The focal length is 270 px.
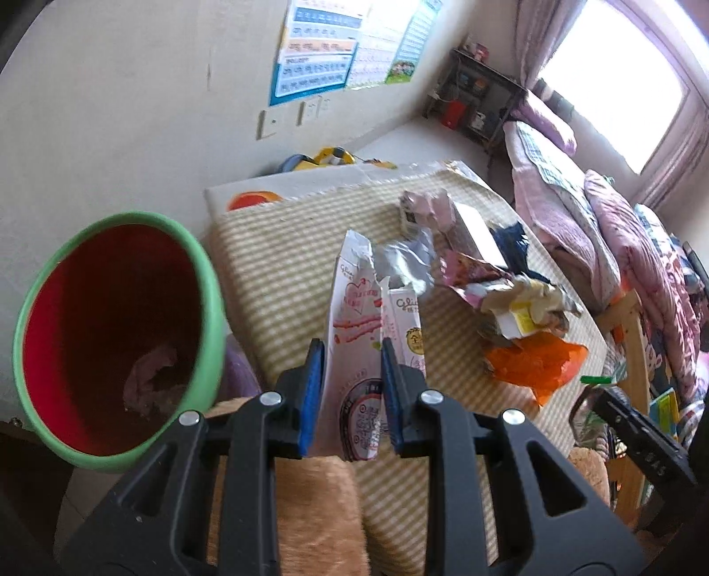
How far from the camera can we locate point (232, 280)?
9.58 inches

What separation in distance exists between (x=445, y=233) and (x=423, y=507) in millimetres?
333

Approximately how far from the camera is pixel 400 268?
235 mm

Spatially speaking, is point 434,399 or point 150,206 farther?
point 150,206

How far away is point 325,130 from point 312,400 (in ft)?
3.410

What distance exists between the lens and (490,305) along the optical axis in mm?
236

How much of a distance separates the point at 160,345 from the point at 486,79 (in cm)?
281.5

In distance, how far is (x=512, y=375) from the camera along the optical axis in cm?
23.5

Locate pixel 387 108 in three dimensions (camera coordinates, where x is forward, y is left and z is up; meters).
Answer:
(1.317, -0.193, 0.959)

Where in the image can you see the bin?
(111, 336)

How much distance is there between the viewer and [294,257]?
0.902 feet

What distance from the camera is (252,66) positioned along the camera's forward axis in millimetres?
437

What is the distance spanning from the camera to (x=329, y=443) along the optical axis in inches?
3.81

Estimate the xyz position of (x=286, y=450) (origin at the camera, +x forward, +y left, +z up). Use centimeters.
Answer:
(6.4, 1.9, -4.8)

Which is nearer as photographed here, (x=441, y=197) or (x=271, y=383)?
(x=271, y=383)

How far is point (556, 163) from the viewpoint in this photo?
3.271ft

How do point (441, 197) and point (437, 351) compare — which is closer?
point (437, 351)

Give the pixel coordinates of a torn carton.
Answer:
(354, 319)

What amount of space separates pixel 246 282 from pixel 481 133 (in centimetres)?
255.1
